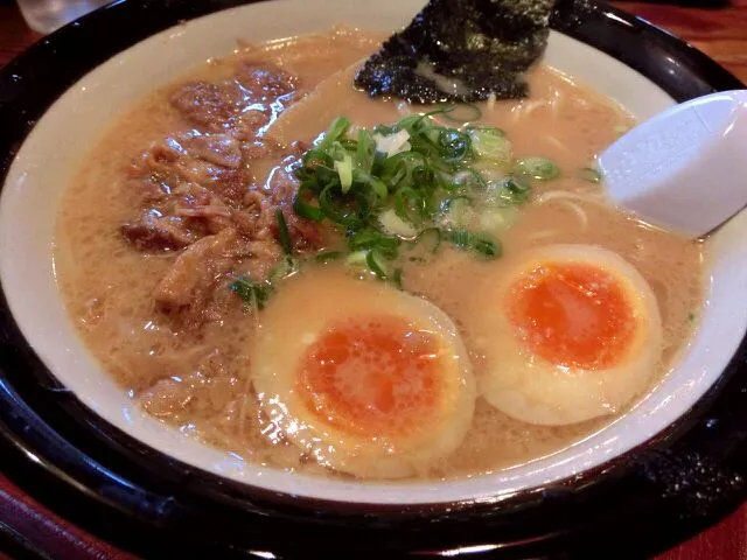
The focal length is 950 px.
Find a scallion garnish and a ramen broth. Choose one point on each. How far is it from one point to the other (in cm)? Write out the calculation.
Scallion garnish: pixel (412, 186), depth: about 25.8 cm
Ramen broth: pixel (222, 344), depth: about 22.6 cm
Offset in the image plane: about 6.2 cm
Depth offset = 25.8 - 22.6 = 3.2 cm
Straight-line distance = sqrt(offset in the image plane^2 + depth offset^2) = sqrt(6.2^2 + 3.2^2) = 7.0 cm
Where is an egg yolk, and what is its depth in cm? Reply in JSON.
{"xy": [372, 376], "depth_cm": 21.3}
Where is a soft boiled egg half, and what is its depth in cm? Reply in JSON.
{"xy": [363, 375], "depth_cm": 21.3}
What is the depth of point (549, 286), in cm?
23.3
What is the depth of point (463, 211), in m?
0.261
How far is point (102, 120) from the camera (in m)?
0.272
